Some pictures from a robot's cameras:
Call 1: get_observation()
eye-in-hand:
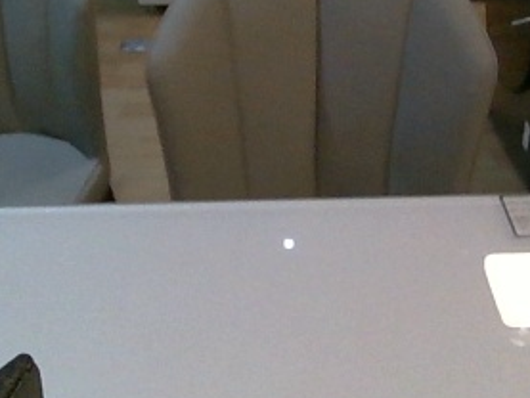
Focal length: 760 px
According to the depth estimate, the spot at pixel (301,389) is 0.58 m from the camera.
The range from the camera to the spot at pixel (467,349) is 0.62 m.
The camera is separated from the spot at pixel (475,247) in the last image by 0.74 m.
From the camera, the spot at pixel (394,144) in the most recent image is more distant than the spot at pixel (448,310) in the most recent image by 0.45 m.
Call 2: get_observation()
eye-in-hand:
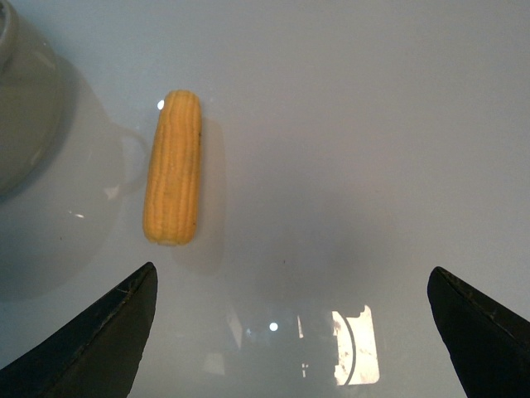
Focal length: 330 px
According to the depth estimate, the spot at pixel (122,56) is 0.41 m from the camera.
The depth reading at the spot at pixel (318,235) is 0.33 m.
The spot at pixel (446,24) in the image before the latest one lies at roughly 0.99 m from the camera.
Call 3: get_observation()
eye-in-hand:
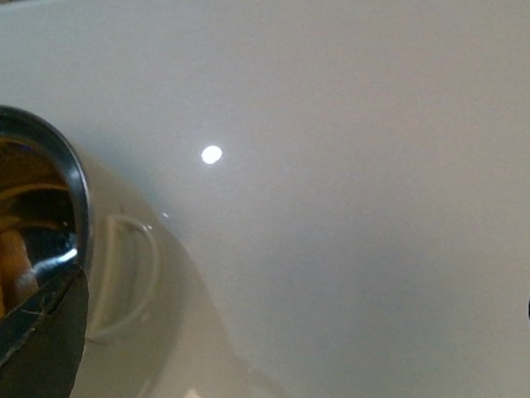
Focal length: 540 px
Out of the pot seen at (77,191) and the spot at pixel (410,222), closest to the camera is the pot seen at (77,191).
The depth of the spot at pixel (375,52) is 0.50 m.
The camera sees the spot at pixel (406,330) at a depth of 0.39 m.
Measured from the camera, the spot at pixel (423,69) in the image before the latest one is 0.36 m away.
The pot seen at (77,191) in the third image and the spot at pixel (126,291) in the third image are 0.07 m apart.
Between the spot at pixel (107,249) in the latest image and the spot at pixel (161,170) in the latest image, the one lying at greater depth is the spot at pixel (161,170) in the latest image.
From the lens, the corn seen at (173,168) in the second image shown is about 0.31 m away.
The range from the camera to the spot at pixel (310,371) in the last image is 0.39 m.
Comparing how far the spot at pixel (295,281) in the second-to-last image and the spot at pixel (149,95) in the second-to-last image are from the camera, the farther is the spot at pixel (149,95) in the second-to-last image.
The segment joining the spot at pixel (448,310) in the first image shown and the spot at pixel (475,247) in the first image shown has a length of 0.10 m.
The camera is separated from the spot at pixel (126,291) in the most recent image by 0.31 m.
